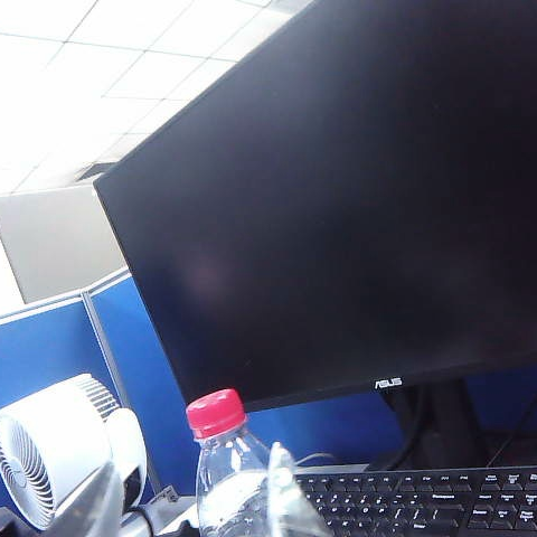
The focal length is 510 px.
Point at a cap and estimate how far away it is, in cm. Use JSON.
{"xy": [214, 412], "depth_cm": 26.2}
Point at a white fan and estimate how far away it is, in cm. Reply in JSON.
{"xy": [56, 448], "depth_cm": 72.2}
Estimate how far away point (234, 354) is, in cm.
61.9
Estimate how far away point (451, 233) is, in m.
0.43
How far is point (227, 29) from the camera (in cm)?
287.7
